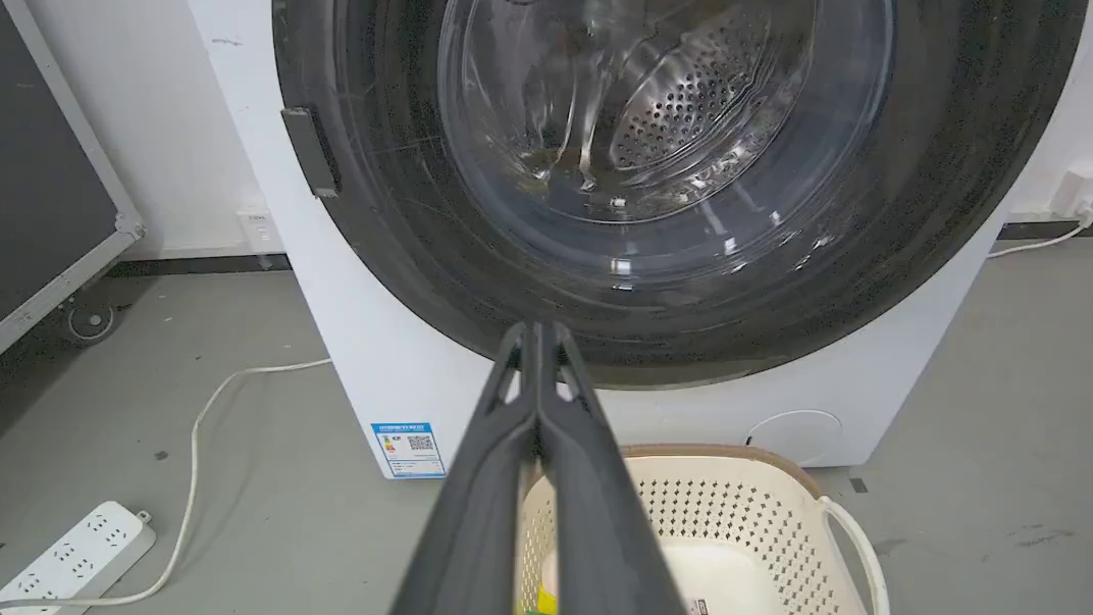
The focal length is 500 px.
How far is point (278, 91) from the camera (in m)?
0.337
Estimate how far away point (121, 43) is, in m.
0.814
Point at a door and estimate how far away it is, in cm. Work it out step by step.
Position in the image: (964, 156)
Endpoints: (329, 171), (1020, 171)
Span in pixels = 1020 − 329 = 691 px
Real span ≈ 46.7 cm
Depth = focal length × real span ÷ span in pixels = 500 × 46.7 ÷ 691 = 33.8 cm
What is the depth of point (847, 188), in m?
0.368
